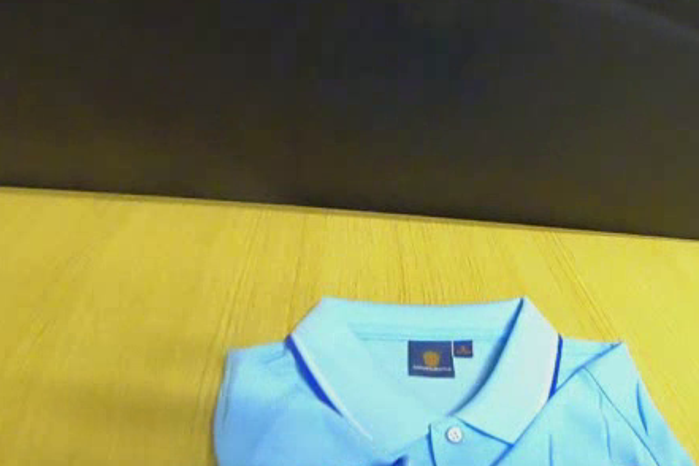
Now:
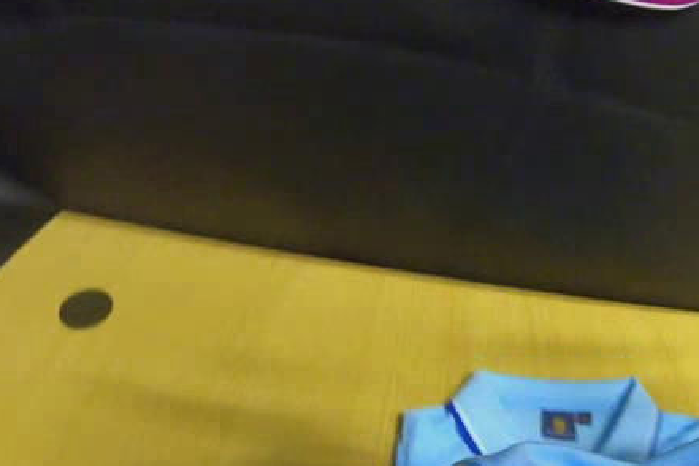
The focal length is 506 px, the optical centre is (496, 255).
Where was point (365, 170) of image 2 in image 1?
[180, 68]
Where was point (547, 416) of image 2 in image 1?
[415, 348]
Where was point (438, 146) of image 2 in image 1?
[255, 27]
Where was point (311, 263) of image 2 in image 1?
[147, 203]
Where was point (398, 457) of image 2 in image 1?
[220, 402]
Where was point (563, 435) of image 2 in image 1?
[436, 370]
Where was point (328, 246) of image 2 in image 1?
[158, 174]
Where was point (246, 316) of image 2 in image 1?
[72, 261]
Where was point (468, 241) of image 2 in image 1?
[308, 150]
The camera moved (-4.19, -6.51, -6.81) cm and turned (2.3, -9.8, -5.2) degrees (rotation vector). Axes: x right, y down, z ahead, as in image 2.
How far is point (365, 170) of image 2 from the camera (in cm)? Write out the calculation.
In image 1: (180, 68)
Lens distortion: too large to triangulate
Depth ≈ 34.8 cm
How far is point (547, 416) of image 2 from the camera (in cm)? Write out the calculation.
In image 1: (415, 348)
Lens distortion: too large to triangulate
Depth ≈ 37.0 cm
